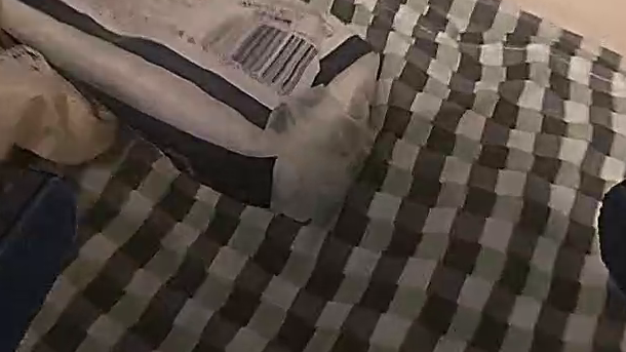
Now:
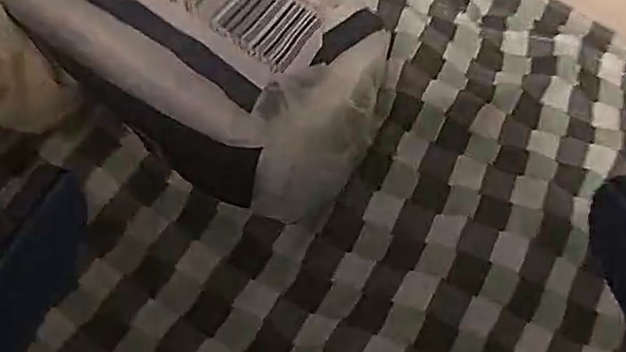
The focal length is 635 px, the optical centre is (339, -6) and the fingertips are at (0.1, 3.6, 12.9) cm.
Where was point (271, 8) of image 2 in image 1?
[274, 42]
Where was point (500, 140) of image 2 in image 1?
[482, 140]
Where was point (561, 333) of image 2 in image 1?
[549, 303]
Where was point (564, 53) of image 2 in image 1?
[536, 60]
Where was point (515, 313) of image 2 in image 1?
[506, 288]
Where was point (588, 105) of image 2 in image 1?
[560, 103]
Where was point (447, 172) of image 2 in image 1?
[438, 171]
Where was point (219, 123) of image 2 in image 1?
[238, 139]
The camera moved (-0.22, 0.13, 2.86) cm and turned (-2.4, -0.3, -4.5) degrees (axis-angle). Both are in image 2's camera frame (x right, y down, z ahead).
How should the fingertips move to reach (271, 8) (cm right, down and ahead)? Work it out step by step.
Same point in image 1: (274, 42)
Lens distortion: small
With the camera's turn undone = (274, 42) rotated by (2.4, 0.3, 4.5) degrees = (275, 10)
Shift in x = 275 - 271 = 4 px, too small to triangulate
Estimated depth ≈ 15.8 cm
Right of the camera = (x - centre x) × depth / focal length = (271 - 339) × 15.8 / 635 = -1.7 cm
Down from the camera = (y - centre y) × depth / focal length = (8 - (-6)) × 15.8 / 635 = 0.3 cm
From the fingertips = (right, down, depth) - fingertips = (-1.7, 0.3, 15.8) - (0.1, 3.6, 12.9) = (-1.8, -3.3, 2.9) cm
Would the fingertips close on that exact spot? no
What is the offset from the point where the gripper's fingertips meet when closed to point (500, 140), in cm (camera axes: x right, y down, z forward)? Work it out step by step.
Same point in image 1: (482, 140)
Lens distortion: small
With the camera's turn undone = (482, 140) rotated by (2.4, 0.3, 4.5) degrees = (473, 123)
Shift in x = 473 - 500 = -27 px
Pixels from centre = 473 - 339 = 134 px
Depth = (focal length × move right - pixels from centre × move ahead) / shift = (635 × (-0.22) - 134 × 2.86) / (-27) = (-139.7 - 383.24) / (-27) = -522.94 / (-27) = 19.4 cm
Right of the camera ≈ 5.1 cm
Down from the camera ≈ 4.7 cm
From the fingertips = (right, down, depth) - fingertips = (5.1, 4.7, 19.4) - (0.1, 3.6, 12.9) = (5.0, 1.1, 6.5) cm
Would the fingertips close on that exact spot? no
